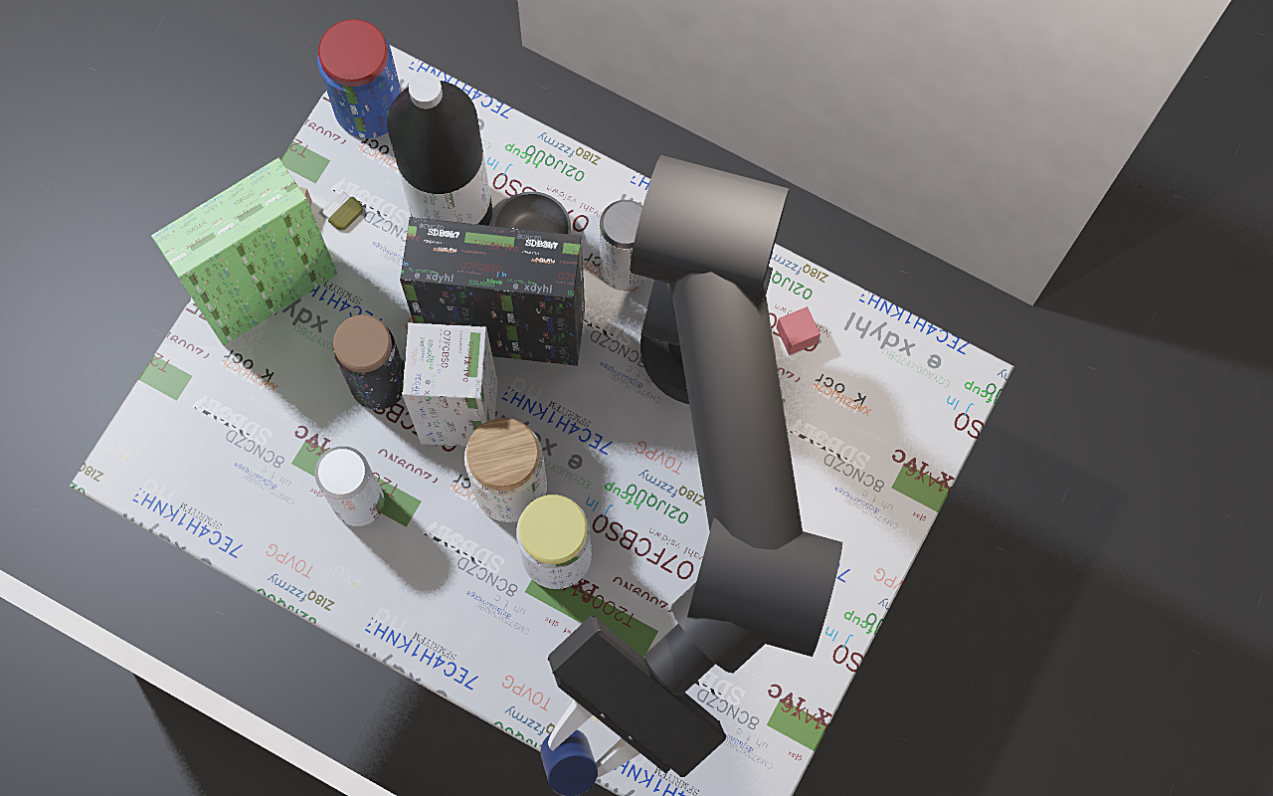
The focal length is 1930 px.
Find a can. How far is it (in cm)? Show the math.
Position in the image: (349, 486)
Endpoints: (326, 498), (373, 474)
Apparent size = √((373 - 326)² + (498 - 474)²) = 53 px
True size ≈ 5.0 cm
Depth = focal length · true size / apparent size = 1930 · 5.0 / 53 = 182.1 cm
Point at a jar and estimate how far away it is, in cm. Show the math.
Position in the image: (505, 468)
Endpoints: (469, 480), (543, 458)
Apparent size = √((543 - 469)² + (480 - 458)²) = 77 px
True size ≈ 7.4 cm
Depth = focal length · true size / apparent size = 1930 · 7.4 / 77 = 185.5 cm
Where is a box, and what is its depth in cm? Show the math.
Position in the image: (248, 251)
Endpoints: (187, 290), (311, 212)
Apparent size = √((311 - 187)² + (290 - 212)²) = 146 px
True size ≈ 14.1 cm
Depth = focal length · true size / apparent size = 1930 · 14.1 / 146 = 186.4 cm
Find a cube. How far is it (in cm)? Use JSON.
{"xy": [798, 330], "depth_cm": 202.3}
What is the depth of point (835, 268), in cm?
272.4
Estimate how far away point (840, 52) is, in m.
2.332
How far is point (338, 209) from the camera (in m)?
2.079
